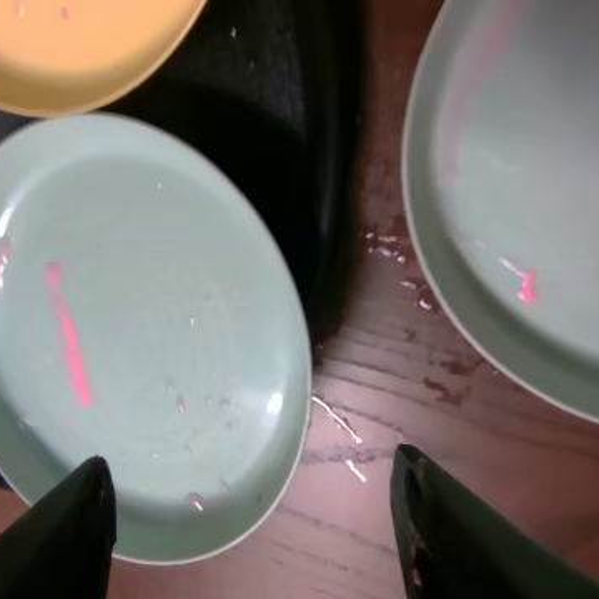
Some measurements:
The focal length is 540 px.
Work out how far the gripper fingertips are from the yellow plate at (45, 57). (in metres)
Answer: 0.193 m.
